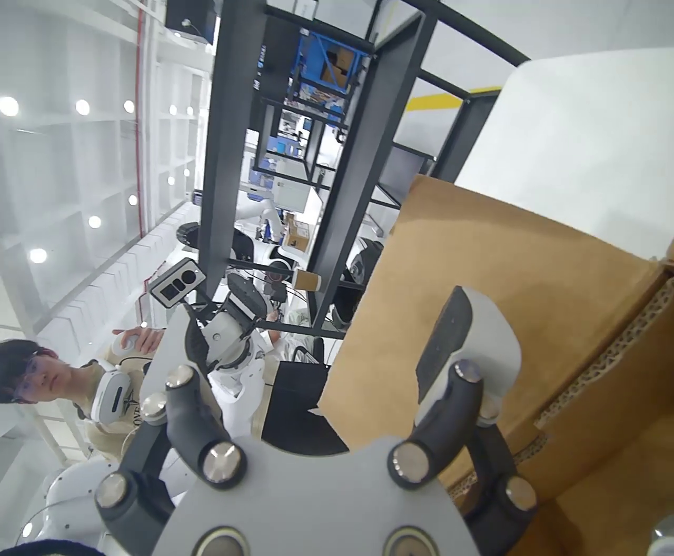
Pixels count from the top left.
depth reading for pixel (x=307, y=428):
34.4 inches
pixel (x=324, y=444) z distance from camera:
34.7 inches
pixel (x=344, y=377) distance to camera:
7.7 inches
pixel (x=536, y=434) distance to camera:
4.8 inches
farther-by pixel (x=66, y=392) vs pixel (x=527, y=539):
19.1 inches
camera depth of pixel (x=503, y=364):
2.9 inches
